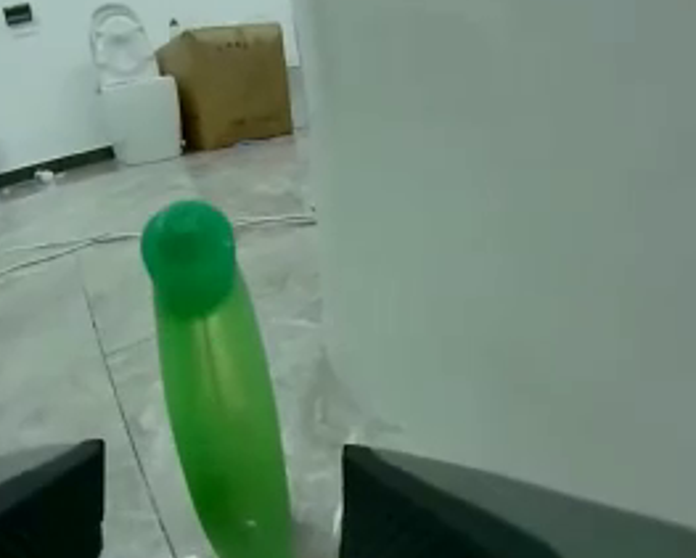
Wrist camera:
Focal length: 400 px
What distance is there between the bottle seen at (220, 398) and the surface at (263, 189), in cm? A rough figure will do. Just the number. 102
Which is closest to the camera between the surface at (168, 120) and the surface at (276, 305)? surface at (276, 305)
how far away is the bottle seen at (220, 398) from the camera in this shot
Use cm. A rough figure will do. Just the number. 16
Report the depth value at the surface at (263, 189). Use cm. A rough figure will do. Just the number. 111
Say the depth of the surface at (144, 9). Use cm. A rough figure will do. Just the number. 211
